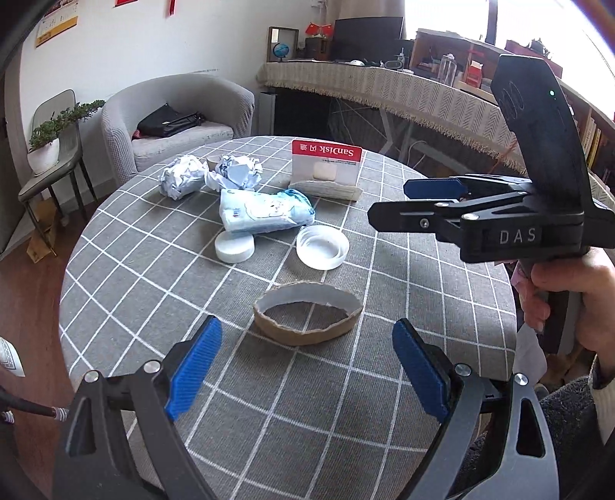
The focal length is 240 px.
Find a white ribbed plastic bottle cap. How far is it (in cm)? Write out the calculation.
Position in the image: (233, 249)
Edge pixels: (214, 245), (254, 251)
Apparent size = √((254 − 214)² + (251 − 245)²) = 40 px
True size ≈ 3.1 cm
Depth = focal length × true size ÷ apparent size = 240 × 3.1 ÷ 40 = 18.6 cm
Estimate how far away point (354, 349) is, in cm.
13.2
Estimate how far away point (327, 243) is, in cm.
19.0
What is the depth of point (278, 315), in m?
0.145
